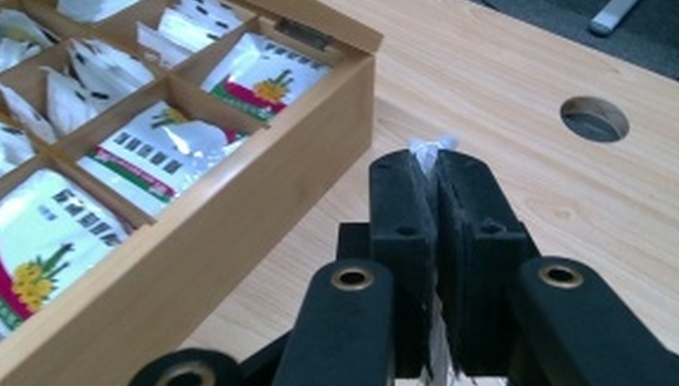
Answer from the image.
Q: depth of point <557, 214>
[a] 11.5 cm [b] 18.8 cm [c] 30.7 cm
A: [c]
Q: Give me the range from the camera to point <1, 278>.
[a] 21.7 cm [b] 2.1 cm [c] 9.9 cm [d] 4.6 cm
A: [a]
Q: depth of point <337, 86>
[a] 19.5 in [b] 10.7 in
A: [b]
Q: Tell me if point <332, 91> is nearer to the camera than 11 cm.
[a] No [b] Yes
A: [a]
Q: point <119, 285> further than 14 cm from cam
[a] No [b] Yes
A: [b]
